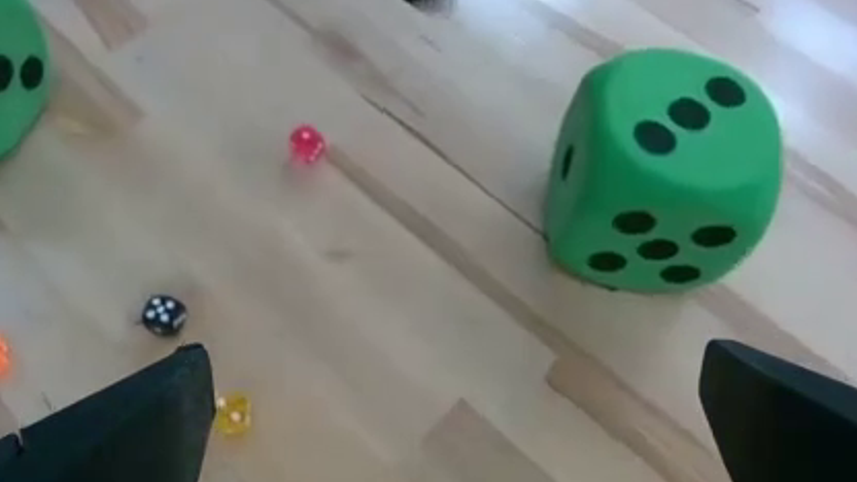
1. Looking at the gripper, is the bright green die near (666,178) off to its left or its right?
In the photo, the bright green die near (666,178) is found to the right of the gripper.
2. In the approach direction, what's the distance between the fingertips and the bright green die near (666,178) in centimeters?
To be level with the bright green die near (666,178), the gripper must still advance 15.2 cm.
